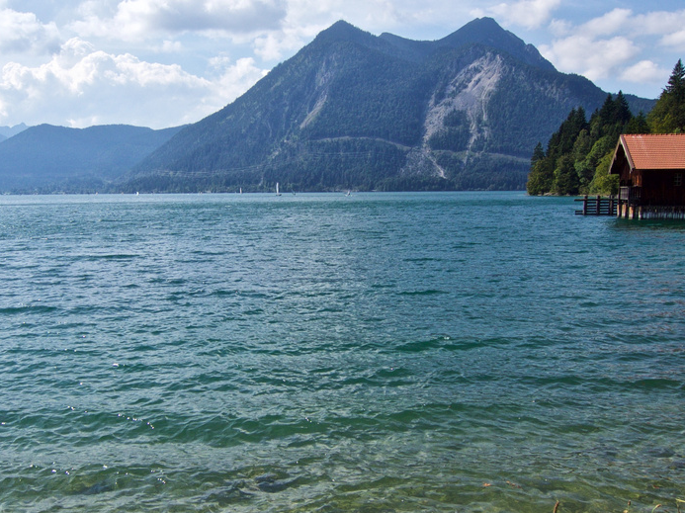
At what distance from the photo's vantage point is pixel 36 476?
10.7m

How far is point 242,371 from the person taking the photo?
17.4 m

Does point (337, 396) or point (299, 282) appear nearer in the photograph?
point (337, 396)

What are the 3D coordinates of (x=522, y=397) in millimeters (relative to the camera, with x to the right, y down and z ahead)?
(4031, 3282, 15425)

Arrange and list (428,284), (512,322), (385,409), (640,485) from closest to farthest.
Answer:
(640,485) → (385,409) → (512,322) → (428,284)

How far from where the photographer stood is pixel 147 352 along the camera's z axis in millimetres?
19190

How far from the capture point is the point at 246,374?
1709 cm

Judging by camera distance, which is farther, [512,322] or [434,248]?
[434,248]

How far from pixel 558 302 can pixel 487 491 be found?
18.6m

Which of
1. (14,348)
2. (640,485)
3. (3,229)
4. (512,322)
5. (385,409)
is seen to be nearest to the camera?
(640,485)

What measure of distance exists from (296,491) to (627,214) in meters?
75.2

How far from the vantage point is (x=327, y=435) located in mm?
13087

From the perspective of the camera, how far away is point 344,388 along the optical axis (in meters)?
16.1

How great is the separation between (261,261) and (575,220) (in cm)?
5112

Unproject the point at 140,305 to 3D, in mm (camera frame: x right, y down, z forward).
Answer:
(-8562, 2132, 26967)

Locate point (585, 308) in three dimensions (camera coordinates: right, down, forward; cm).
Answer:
(928, 214, 2670)

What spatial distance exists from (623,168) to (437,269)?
49358 mm

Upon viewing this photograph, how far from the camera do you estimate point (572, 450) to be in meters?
12.4

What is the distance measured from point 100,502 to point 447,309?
60.0 ft

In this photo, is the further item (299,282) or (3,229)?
(3,229)

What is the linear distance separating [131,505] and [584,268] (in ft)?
112

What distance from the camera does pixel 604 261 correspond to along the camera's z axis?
42569mm

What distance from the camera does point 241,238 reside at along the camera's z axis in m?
63.5
